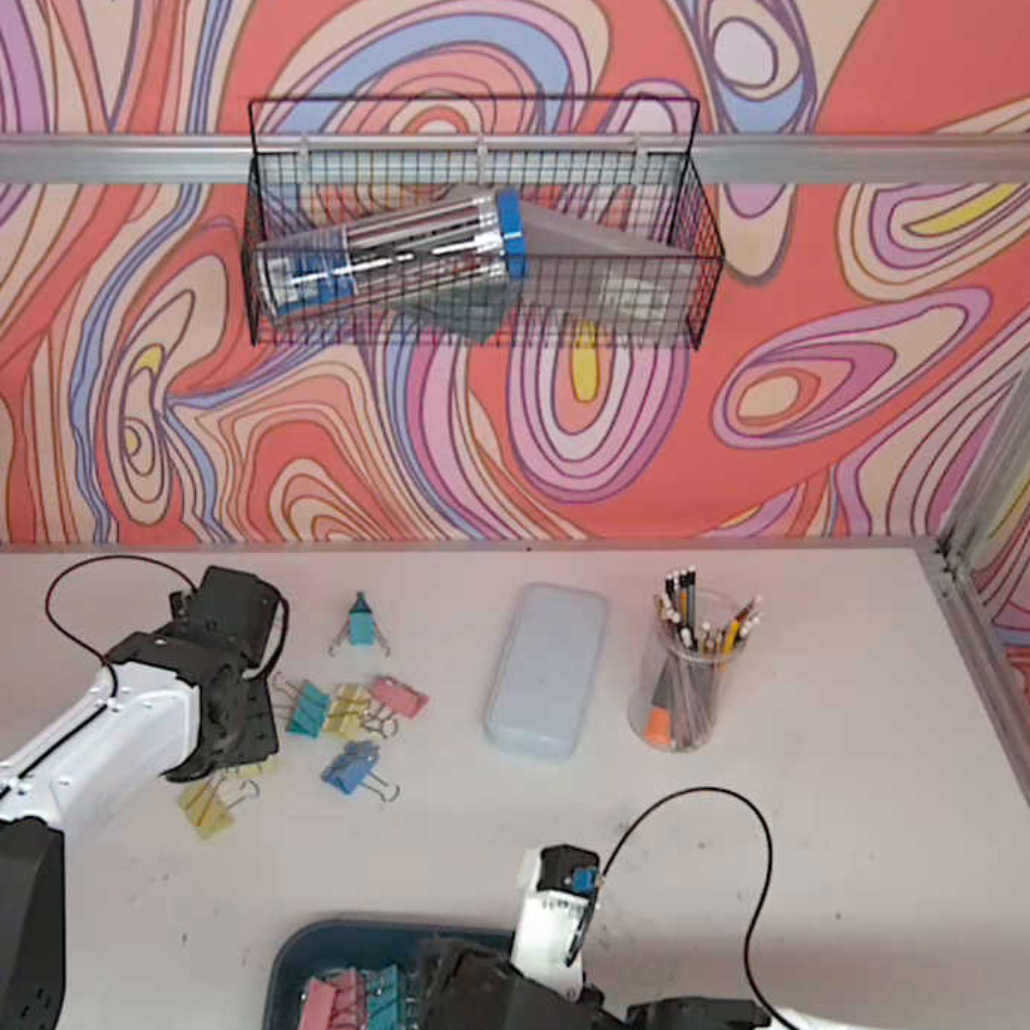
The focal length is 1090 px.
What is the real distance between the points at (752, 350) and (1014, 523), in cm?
36.4
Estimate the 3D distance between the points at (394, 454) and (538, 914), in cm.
62.2
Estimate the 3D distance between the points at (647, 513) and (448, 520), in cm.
22.6
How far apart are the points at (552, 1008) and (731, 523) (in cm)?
83.1
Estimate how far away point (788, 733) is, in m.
1.074
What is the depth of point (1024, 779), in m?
1.054
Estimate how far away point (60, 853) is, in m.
0.505
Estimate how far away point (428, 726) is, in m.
1.075
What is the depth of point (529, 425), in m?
1.155
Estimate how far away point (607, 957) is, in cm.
91.8
